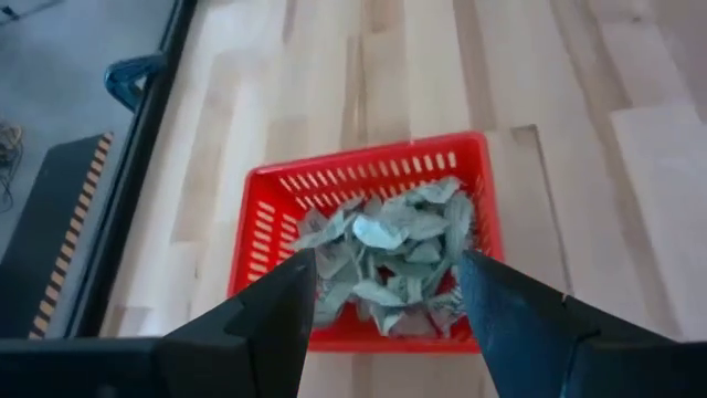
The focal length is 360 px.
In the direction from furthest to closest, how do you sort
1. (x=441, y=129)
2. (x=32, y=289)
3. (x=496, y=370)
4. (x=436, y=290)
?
(x=32, y=289), (x=441, y=129), (x=436, y=290), (x=496, y=370)

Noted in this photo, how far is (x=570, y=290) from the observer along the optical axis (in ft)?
0.655

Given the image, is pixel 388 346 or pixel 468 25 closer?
pixel 388 346

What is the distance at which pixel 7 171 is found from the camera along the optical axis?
206.9cm

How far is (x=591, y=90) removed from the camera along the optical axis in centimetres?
24.1

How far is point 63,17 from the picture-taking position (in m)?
2.633

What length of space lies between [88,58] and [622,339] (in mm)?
2987

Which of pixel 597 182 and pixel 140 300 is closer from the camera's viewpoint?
pixel 597 182

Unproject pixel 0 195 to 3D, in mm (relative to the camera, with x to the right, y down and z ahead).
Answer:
(-1992, -42, 1984)

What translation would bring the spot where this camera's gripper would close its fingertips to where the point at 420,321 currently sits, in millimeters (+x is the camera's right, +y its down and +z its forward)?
(25, 47, 89)

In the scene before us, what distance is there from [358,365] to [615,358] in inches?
7.54

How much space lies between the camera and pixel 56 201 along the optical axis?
70.04 inches

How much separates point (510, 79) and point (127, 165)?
35.7 centimetres

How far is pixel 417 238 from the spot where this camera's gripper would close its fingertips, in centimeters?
10.3

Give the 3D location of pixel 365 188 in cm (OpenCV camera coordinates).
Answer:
(0.6, -1.0, 24.3)

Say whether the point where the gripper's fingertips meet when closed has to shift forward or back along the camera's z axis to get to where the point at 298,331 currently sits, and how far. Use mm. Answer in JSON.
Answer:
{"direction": "back", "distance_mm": 26}

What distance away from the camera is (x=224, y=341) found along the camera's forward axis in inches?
2.18

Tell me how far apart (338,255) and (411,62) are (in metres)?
0.179

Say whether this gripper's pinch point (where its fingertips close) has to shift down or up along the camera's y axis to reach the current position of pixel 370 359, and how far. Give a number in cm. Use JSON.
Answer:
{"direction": "down", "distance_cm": 7.8}

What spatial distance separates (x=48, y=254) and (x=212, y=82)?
183.2 centimetres

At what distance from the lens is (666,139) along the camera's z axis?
0.700 ft

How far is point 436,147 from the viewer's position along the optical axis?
205 millimetres

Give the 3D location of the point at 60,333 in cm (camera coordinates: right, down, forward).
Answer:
(-24.5, 10.8, 29.3)

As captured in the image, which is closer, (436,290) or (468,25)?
(436,290)

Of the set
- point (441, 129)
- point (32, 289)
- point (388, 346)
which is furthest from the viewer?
point (32, 289)

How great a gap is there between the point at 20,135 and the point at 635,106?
2.999 m

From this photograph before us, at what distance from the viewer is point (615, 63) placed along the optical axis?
243 mm
